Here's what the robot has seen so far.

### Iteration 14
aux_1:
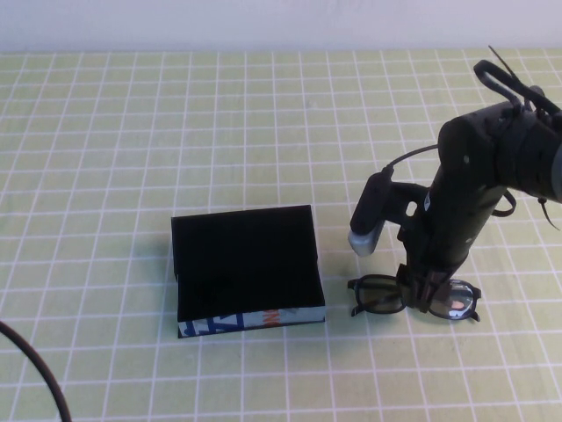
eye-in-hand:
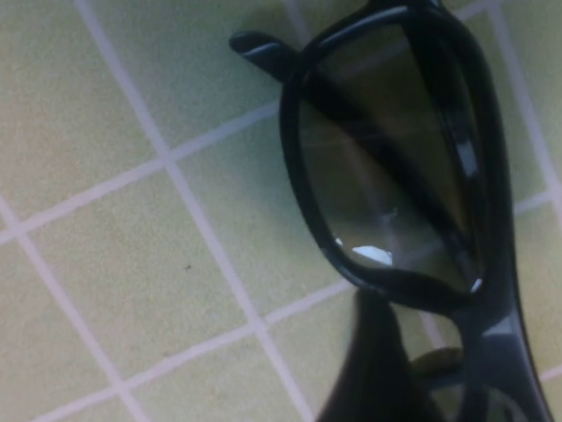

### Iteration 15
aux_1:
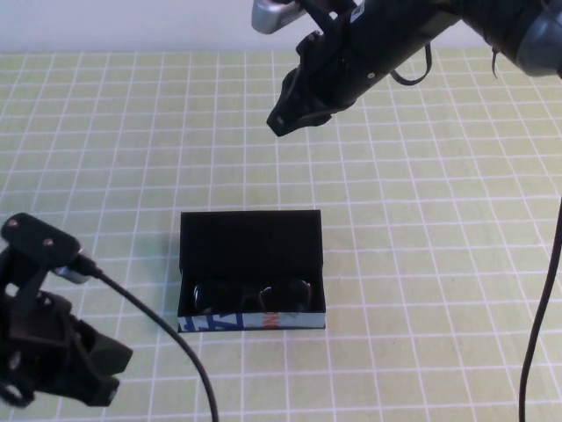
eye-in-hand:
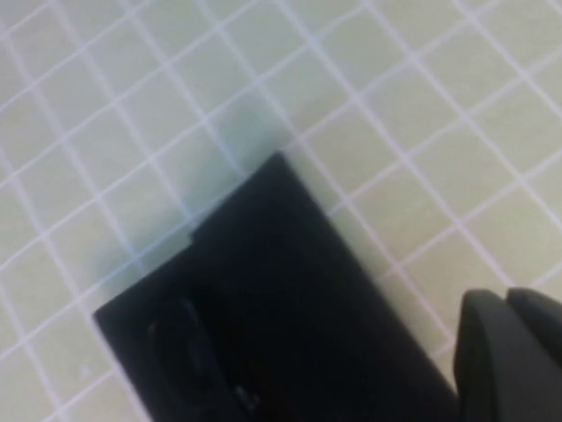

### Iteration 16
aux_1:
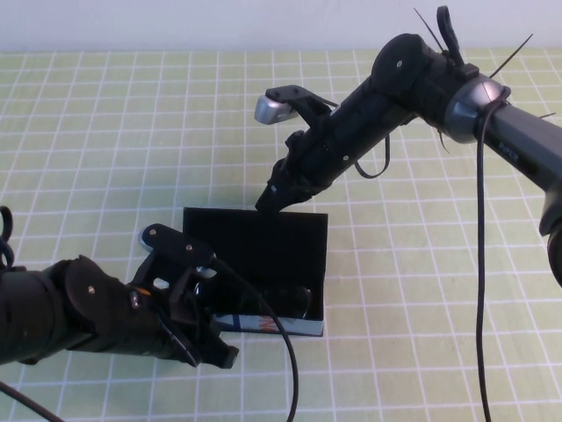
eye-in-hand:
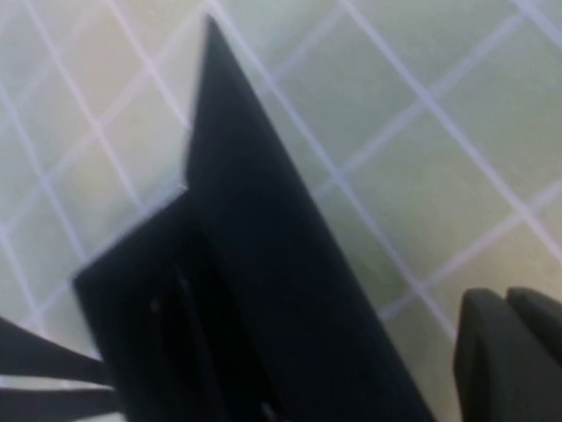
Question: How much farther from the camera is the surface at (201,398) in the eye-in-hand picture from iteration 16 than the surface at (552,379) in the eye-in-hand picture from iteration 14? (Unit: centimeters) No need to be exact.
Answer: 3 cm

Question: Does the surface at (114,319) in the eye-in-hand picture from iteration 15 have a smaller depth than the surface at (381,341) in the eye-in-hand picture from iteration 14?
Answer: Nope

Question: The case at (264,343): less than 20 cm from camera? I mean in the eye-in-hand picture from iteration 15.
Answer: Nope

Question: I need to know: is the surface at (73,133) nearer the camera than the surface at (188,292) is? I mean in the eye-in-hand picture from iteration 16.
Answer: Nope

